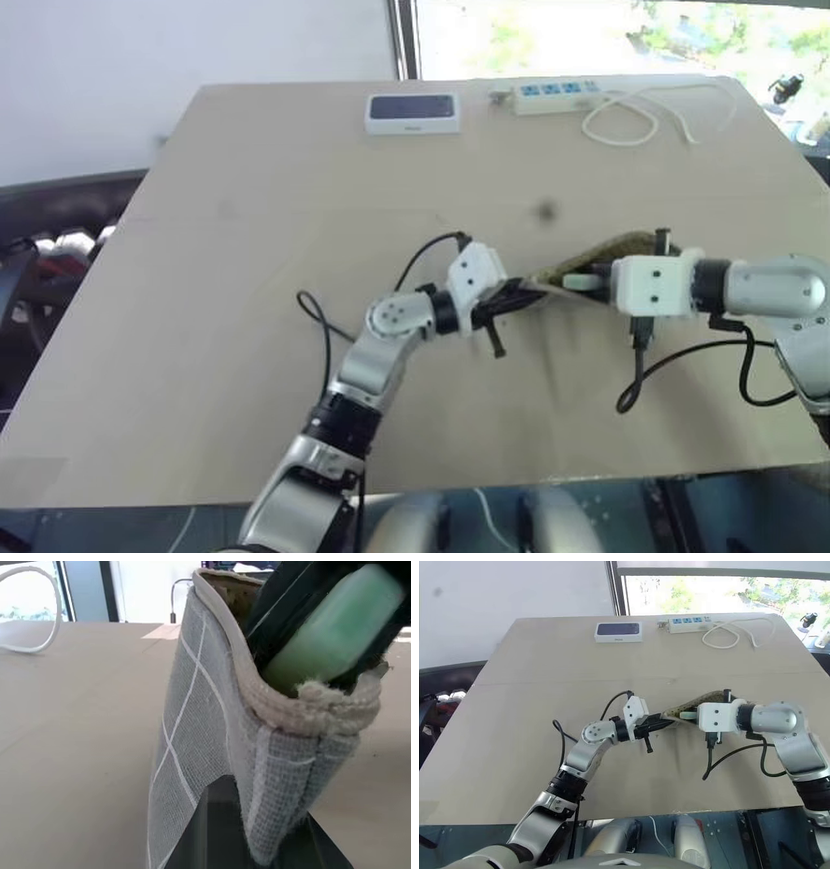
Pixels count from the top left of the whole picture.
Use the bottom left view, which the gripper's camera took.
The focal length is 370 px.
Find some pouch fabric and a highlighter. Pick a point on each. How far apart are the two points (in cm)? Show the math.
Pouch fabric: pixel (283, 777), depth ~ 5.8 cm
Highlighter: pixel (335, 627), depth ~ 7.6 cm
Offset in the image plane ~ 3.4 cm
Depth offset = 7.6 - 5.8 = 1.8 cm
Distance = sqrt(offset in the image plane**2 + depth offset**2) = sqrt(3.4**2 + 1.8**2) = 3.8 cm
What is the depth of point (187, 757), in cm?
12.0
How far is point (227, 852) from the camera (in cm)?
6.1
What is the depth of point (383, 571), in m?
0.085
